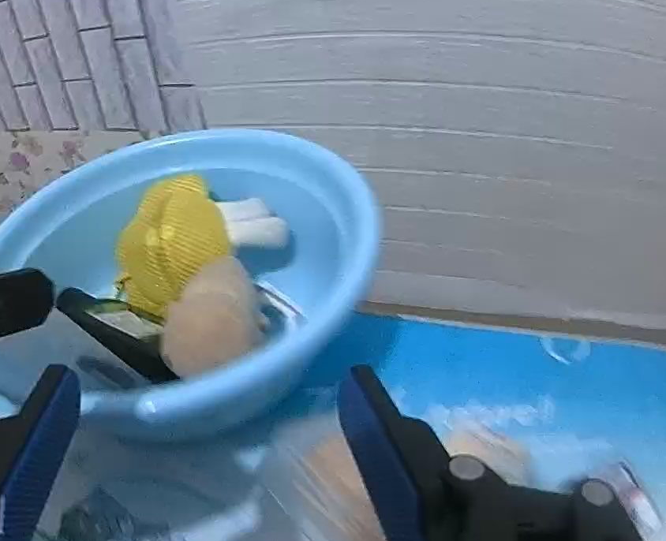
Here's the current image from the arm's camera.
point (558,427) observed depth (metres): 0.26
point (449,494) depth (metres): 0.08
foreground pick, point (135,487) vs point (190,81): point (135,487)
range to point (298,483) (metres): 0.24
